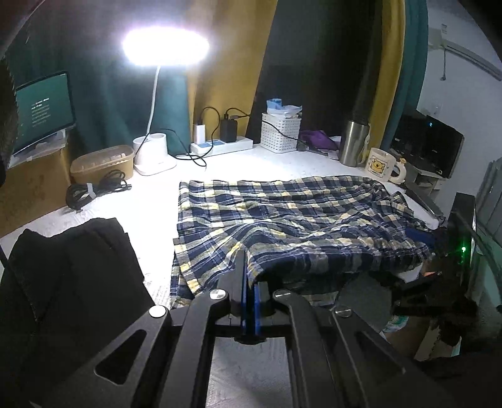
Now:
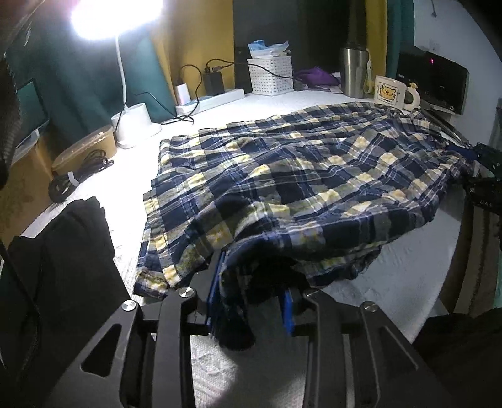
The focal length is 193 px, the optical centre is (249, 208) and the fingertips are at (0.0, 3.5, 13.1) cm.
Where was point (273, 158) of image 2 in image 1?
[272, 224]
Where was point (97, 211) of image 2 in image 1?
[122, 235]
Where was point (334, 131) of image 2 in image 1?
[322, 205]
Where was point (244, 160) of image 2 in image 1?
[250, 222]
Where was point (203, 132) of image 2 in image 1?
[216, 184]
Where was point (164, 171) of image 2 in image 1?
[186, 217]
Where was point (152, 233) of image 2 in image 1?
[181, 270]
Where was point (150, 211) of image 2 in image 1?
[179, 253]
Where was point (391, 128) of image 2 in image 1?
[369, 209]
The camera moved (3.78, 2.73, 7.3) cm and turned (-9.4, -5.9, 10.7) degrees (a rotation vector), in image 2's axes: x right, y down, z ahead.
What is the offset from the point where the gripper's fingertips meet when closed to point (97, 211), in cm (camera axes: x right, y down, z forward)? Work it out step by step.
Match in image 1: (122, 235)
Lens distortion: too large to triangulate
Depth by eye ≈ 19.0 cm
Right of the camera ≈ -19.3 cm
Down from the camera ≈ 0.4 cm
Offset = (right, down, depth) − fingertips = (-19.3, 0.4, 19.0) − (0.0, 3.5, 13.1) = (-19.3, -3.1, 5.9) cm
Would the fingertips close on that exact spot? no
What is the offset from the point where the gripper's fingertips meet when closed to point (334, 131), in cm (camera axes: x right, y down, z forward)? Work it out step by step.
Match in image 1: (322, 205)
Lens distortion: too large to triangulate
Depth by eye ≈ 26.2 cm
Right of the camera ≈ 13.3 cm
Down from the camera ≈ -11.9 cm
Offset = (right, down, depth) − fingertips = (13.3, -11.9, 26.2) − (0.0, 3.5, 13.1) = (13.3, -15.4, 13.1) cm
Would the fingertips close on that exact spot? no
